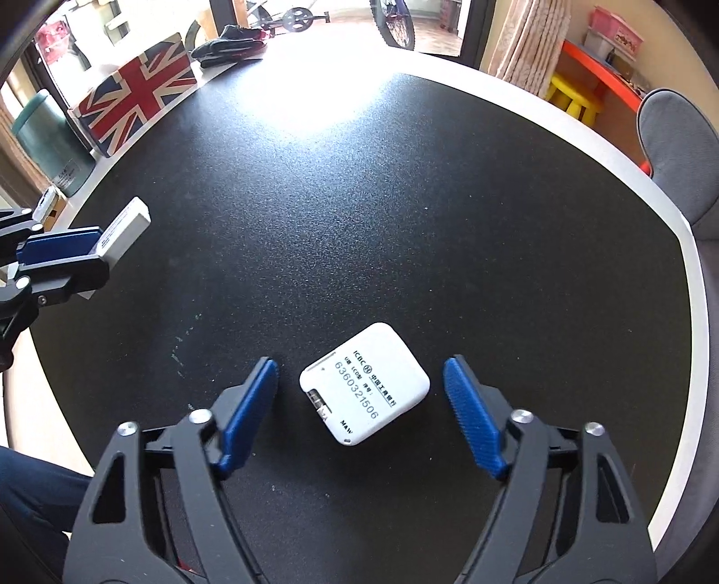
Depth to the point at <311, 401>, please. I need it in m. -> 0.115
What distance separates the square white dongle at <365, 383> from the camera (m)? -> 0.110
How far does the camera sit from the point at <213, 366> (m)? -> 0.120
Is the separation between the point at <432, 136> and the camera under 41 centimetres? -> yep
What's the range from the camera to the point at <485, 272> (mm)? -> 137
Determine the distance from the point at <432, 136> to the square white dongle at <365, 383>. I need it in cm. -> 17.7
